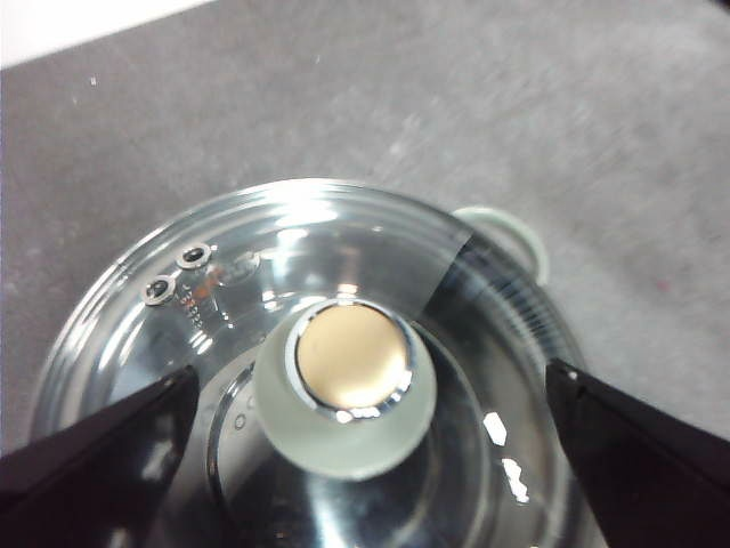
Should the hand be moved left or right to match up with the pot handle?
Compared with the jaws, the pot handle is off to the right.
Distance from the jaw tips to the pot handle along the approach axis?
Ignoring sideways offset, the pot handle is ahead of the fingertips along the gripper's axis by 19.6 cm.
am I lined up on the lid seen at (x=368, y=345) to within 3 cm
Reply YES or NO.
YES
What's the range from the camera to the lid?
Looking through the camera, the lid is about 19.0 cm away.
